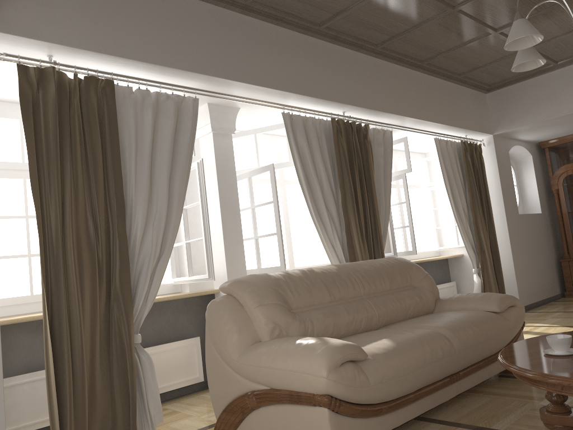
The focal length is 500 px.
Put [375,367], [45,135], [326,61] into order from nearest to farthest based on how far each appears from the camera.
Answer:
[375,367]
[45,135]
[326,61]

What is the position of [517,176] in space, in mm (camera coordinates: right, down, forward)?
(3468, -575, 7438)

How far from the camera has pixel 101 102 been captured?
3.03 meters

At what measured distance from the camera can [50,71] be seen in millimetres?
2805

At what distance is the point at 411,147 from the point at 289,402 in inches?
198

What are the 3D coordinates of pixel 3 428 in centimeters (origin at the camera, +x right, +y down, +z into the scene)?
(-133, 100, 233)

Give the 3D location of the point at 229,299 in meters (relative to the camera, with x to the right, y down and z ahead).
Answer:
(-0.33, 0.49, 2.88)

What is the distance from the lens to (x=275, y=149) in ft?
17.1

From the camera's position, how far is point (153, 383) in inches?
119

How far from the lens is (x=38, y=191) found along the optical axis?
2.71 m

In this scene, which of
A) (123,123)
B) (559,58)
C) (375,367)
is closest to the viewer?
(375,367)

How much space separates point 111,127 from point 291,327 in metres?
1.63

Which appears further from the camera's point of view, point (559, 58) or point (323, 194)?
point (559, 58)

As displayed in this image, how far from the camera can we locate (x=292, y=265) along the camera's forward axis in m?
5.11

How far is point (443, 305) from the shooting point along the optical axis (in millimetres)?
3672

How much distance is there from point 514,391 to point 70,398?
102 inches

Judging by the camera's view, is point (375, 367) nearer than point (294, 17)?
Yes

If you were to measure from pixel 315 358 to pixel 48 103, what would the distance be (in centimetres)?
203

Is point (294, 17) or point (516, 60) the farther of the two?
point (294, 17)

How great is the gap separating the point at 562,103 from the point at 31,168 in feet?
18.8

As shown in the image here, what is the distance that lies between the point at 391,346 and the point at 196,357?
195cm

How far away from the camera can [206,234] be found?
3.67m

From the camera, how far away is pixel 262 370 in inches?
95.6
